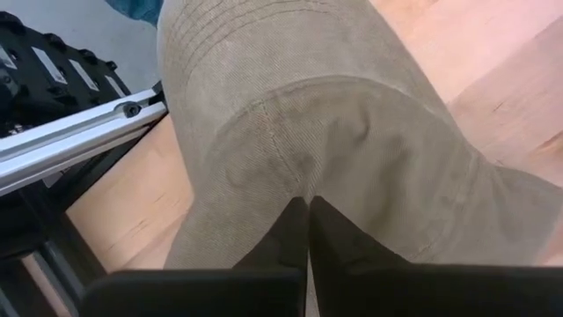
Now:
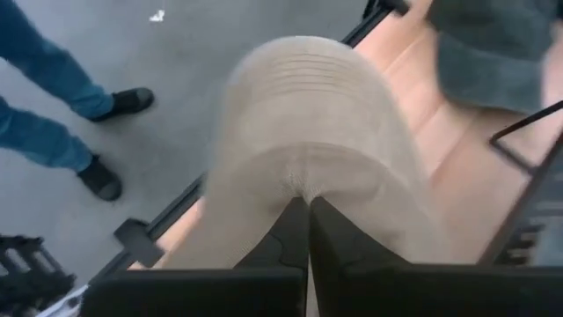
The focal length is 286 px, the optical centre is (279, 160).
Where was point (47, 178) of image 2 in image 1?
[131, 36]
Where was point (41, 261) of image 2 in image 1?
[113, 87]
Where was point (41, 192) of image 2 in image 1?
[128, 51]
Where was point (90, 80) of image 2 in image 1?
out of view
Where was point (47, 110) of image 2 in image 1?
out of view
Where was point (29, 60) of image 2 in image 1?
out of view
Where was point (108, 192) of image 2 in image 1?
hidden
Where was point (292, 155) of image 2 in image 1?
moved
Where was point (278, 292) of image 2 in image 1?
on the gripper
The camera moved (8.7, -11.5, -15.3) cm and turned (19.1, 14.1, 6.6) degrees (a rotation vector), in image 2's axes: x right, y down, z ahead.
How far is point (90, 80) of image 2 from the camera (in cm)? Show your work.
In image 1: out of view, so can't triangulate
Estimated depth ≈ 106.7 cm
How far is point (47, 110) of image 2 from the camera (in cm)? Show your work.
In image 1: out of view, so can't triangulate
Estimated depth ≈ 122.6 cm
